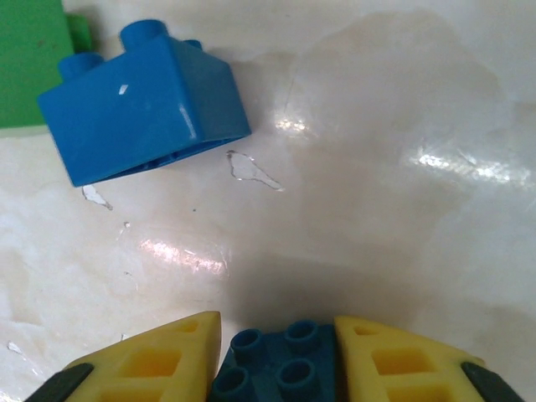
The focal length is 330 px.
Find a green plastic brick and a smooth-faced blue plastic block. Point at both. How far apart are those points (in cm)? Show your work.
Green plastic brick: pixel (36, 39), depth ≈ 7.7 cm
Smooth-faced blue plastic block: pixel (149, 108), depth ≈ 5.9 cm
Difference in the image plane ≈ 4.0 cm
Depth difference = 7.7 - 5.9 = 1.8 cm
Distance = √(difference in the image plane² + depth difference²) = √(4.0² + 1.8²) = 4.4 cm
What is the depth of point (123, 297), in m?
0.11
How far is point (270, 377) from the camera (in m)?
0.08
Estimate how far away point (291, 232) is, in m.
0.09
